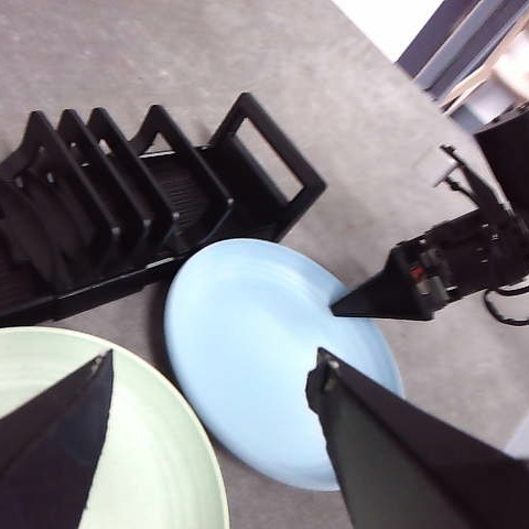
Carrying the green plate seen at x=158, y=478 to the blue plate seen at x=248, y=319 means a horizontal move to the right in the frame.
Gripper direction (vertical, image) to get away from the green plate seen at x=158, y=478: up.
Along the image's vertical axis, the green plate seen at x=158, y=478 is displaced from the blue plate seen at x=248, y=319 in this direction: down.
